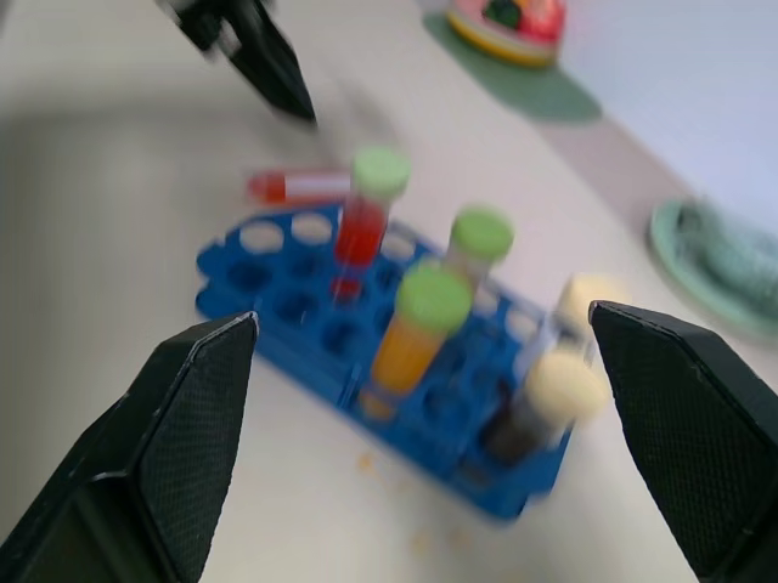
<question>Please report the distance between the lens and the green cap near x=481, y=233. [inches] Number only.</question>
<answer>10.2</answer>
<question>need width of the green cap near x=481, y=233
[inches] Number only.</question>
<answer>1.3</answer>
